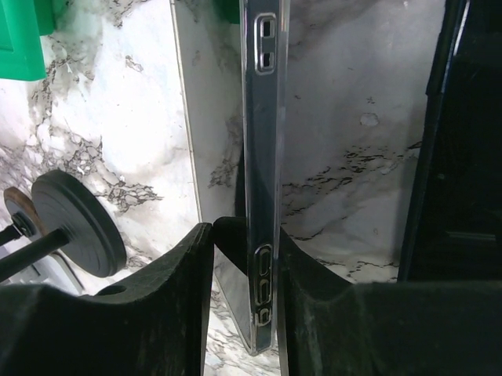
### Determine the left-right offset of the phone at <269, 85> from the fingertips. Give it in mm.
right: 10 mm

